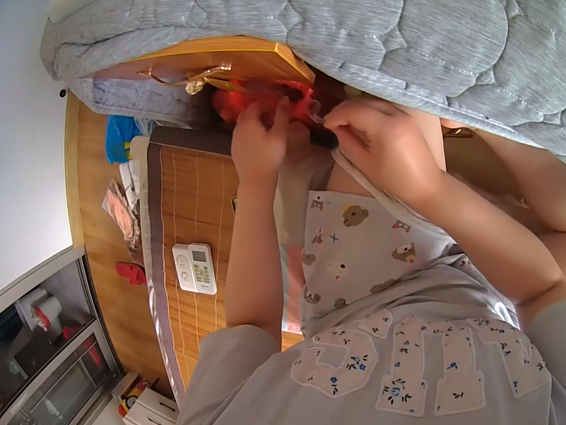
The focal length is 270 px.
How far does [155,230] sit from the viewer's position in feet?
2.068

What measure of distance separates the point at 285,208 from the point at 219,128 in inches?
10.44

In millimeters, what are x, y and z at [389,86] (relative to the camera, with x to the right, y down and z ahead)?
(89, -113, 208)

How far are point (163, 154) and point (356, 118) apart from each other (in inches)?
17.92

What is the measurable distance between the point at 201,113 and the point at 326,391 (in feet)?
1.777

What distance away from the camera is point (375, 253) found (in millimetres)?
351

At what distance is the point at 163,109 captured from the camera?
1.460 ft

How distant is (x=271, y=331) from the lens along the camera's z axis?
1.298 feet

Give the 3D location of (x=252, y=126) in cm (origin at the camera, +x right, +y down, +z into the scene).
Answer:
(-4.4, -11.9, 36.3)

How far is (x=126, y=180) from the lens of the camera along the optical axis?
1049 millimetres

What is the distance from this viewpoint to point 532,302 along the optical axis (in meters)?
0.214

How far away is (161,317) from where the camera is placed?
2.402 ft

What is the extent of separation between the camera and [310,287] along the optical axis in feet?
1.432

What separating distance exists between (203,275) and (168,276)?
12.4 cm

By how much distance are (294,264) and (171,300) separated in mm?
422

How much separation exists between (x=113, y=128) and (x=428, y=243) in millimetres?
1121

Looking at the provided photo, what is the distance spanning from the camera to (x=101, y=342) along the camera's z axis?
145.9 cm

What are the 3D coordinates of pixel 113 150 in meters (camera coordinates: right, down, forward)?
(-0.712, -0.274, 0.959)
